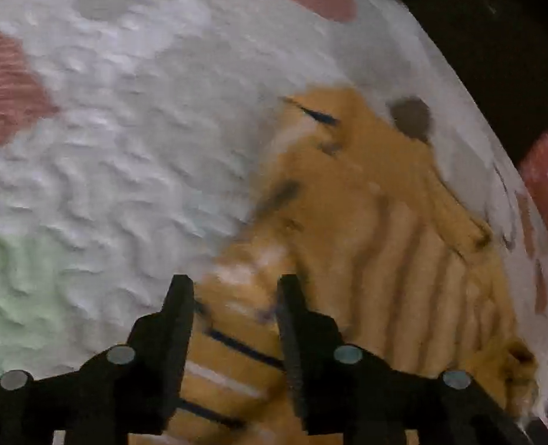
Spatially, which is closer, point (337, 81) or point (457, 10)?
point (337, 81)

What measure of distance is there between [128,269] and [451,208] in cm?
30.7

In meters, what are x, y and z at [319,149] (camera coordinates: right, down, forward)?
(0.028, -0.044, 0.219)

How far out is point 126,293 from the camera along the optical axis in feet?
0.538

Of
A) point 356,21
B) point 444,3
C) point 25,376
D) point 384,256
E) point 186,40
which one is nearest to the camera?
point 25,376

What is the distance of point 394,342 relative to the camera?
0.229m

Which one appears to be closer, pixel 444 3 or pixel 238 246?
pixel 238 246

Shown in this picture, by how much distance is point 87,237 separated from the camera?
158 millimetres

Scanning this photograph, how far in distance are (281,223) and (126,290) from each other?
87mm

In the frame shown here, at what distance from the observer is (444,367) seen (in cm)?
25.5

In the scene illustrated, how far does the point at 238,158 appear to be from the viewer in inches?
8.73

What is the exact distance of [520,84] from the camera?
0.433m

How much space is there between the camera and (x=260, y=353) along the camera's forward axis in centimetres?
18.6

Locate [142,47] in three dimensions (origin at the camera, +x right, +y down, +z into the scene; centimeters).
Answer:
(-7.9, -10.7, 19.3)

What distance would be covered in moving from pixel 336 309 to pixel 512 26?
481mm

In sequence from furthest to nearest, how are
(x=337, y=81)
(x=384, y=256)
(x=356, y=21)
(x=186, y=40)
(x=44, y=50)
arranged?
(x=356, y=21)
(x=337, y=81)
(x=384, y=256)
(x=186, y=40)
(x=44, y=50)

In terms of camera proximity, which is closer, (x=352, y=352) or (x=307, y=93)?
(x=352, y=352)

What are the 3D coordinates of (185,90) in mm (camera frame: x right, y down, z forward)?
(-54, -81, 207)

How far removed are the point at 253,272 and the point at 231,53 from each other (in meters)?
0.152

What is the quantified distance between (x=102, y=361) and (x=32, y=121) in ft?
0.455

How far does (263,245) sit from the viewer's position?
0.191 m

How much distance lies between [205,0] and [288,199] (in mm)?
162

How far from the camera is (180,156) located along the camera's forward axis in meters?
0.198
